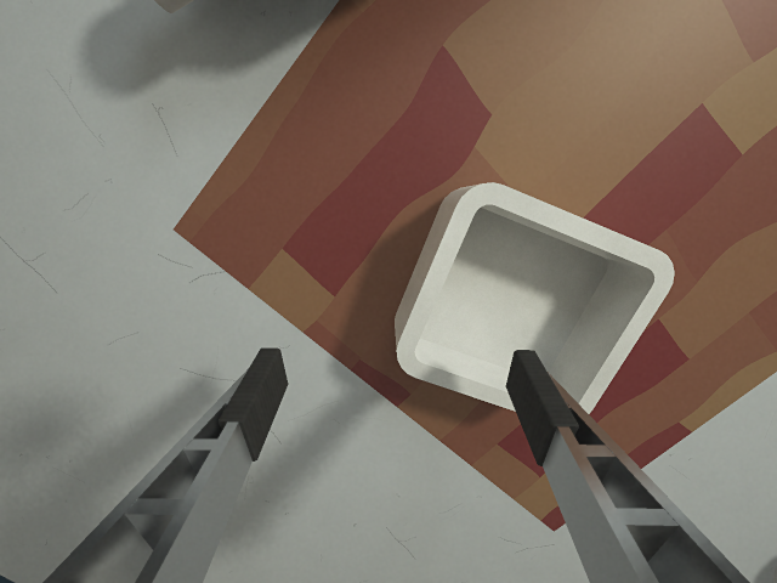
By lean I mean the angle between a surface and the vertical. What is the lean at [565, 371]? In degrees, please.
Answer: About 0°.
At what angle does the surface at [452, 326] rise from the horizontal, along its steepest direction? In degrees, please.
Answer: About 0°.
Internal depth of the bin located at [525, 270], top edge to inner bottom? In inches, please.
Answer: About 1.1 inches.
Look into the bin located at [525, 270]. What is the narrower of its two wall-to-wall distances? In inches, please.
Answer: About 2.9 inches.
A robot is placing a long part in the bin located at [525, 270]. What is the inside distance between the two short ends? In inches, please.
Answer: About 3.3 inches.
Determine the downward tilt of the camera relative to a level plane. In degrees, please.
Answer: About 74°.
